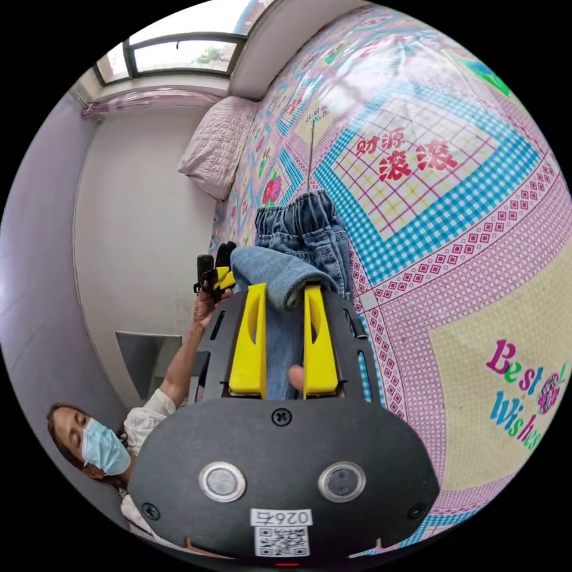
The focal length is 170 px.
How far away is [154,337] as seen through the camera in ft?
6.765

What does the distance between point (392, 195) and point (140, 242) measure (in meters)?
2.439

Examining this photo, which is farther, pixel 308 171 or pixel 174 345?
pixel 174 345

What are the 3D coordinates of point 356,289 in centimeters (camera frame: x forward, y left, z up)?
(20.1, -8.8, 0.2)

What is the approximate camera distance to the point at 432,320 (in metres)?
0.116

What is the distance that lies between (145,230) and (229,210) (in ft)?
3.941

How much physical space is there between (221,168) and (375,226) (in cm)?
170.5

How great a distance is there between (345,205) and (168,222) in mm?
2224

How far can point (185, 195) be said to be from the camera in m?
1.631

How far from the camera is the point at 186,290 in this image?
6.984 ft

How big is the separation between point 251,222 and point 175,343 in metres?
2.567

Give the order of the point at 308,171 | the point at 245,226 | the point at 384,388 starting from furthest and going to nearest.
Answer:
the point at 245,226, the point at 308,171, the point at 384,388

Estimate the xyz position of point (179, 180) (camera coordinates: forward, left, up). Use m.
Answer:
(1.503, 1.277, 1.319)

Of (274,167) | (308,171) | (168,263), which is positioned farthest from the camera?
(168,263)

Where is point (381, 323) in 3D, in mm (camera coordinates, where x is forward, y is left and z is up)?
(166, -103, -35)

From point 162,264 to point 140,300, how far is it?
0.613 meters

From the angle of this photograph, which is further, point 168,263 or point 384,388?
point 168,263

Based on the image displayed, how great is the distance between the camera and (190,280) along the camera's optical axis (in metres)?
2.101

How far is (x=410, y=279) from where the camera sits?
0.140 metres

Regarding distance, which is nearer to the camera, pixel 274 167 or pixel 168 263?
pixel 274 167

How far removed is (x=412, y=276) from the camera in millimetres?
138

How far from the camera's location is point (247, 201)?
771 millimetres

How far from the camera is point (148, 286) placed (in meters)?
1.820
